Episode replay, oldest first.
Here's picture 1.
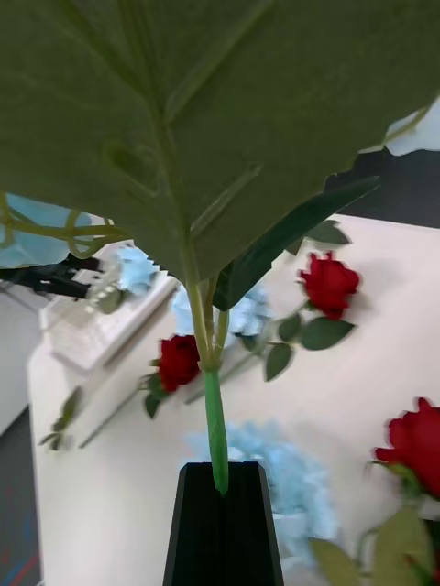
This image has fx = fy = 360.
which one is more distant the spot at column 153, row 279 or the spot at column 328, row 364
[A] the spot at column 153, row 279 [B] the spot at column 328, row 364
[A]
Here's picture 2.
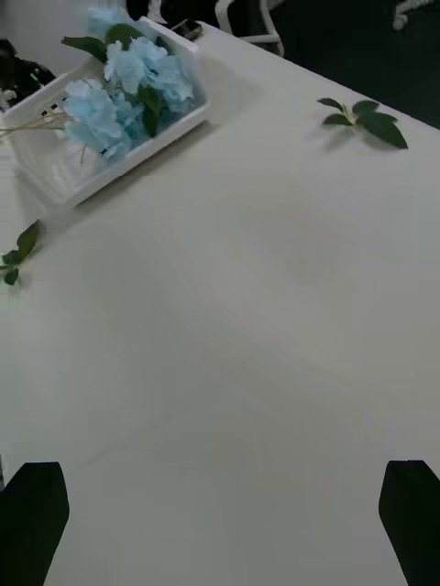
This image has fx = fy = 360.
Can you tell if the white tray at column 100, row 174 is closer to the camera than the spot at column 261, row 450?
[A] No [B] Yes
[A]
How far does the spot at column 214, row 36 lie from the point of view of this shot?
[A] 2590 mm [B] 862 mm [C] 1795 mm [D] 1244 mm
[B]
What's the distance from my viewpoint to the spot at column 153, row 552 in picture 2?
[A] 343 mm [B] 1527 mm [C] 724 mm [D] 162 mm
[A]
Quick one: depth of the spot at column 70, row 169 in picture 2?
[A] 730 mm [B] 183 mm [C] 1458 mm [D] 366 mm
[A]
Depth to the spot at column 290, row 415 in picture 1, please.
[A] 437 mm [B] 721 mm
[A]
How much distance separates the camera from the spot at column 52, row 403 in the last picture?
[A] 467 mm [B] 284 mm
[A]
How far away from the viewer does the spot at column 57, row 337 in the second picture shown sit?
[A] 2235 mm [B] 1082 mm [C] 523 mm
[C]
